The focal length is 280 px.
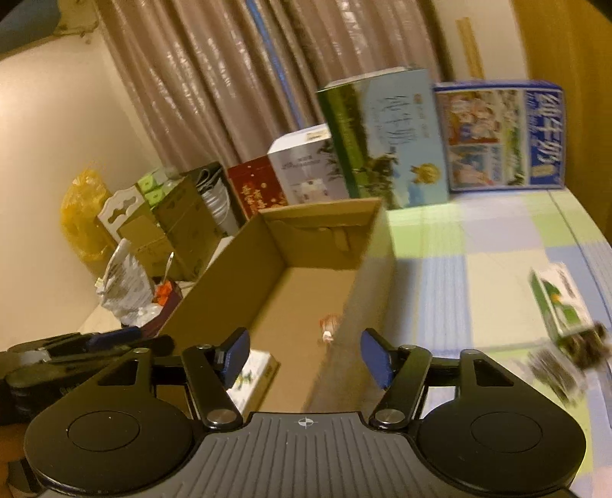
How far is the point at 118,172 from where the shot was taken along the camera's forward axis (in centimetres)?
149.7

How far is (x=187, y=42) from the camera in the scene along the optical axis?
3.752ft

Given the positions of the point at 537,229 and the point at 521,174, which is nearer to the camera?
the point at 537,229

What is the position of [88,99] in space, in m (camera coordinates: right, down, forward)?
(-1.395, -1.059, 1.197)

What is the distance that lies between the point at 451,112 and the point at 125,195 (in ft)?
5.067

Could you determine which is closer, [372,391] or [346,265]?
[372,391]

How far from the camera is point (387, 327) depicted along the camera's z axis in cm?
36.8

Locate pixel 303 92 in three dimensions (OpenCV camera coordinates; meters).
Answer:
(-0.011, -0.854, 1.240)

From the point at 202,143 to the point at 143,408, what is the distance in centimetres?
182.5

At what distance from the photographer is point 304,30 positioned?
1025 mm

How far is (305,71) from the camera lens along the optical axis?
45.78 inches

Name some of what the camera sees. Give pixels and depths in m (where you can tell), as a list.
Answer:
- green-and-white carton [556, 299]
- red snack packet [329, 326]
- open cardboard box [237, 276]: 0.428 m

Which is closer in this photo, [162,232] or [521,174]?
[521,174]

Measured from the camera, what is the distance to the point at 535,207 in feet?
1.360

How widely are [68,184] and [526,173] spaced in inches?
78.04

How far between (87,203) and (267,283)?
129.5cm

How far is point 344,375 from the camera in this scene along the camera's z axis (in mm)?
244

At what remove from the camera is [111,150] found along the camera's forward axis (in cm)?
143.4
